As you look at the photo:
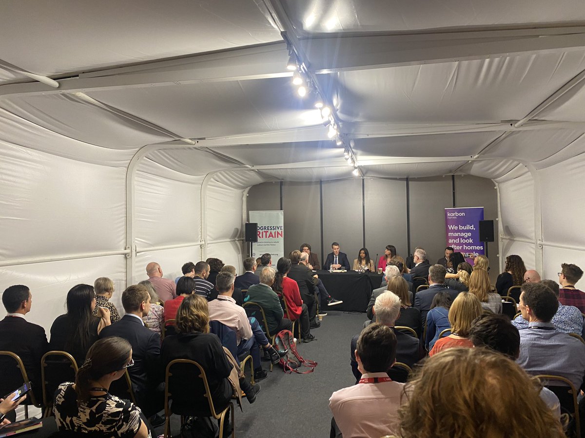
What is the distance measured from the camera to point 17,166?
10.9ft

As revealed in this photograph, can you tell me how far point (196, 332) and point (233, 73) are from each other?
1.85 meters

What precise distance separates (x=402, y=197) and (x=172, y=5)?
8.33m

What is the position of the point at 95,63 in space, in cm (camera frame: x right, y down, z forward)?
(-142, -112, 263)

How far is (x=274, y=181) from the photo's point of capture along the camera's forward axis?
10.0m

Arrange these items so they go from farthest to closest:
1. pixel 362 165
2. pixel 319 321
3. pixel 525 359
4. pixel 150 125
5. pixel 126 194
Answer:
pixel 362 165 > pixel 319 321 > pixel 126 194 > pixel 150 125 > pixel 525 359

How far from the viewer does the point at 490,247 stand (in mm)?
8797

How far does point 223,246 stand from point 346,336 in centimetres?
403

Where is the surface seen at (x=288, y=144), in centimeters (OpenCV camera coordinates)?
(-6, -116, 566)

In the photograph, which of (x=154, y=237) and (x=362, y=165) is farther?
(x=362, y=165)

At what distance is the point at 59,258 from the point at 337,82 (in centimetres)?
331

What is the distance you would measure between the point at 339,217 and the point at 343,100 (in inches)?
245

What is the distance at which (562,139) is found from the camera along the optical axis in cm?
471

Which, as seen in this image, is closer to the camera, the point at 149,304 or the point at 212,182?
the point at 149,304

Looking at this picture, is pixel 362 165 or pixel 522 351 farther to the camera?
pixel 362 165

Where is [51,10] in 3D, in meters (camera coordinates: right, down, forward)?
(-1.25, -1.08, 1.90)

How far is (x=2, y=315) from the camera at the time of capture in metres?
3.04

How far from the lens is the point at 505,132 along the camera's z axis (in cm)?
473

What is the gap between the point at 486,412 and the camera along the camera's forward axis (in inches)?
25.1

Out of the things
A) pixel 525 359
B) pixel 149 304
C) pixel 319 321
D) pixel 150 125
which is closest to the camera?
pixel 525 359

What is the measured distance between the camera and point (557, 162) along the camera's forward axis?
536 centimetres

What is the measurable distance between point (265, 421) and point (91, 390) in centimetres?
191

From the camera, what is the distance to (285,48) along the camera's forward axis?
2564 millimetres
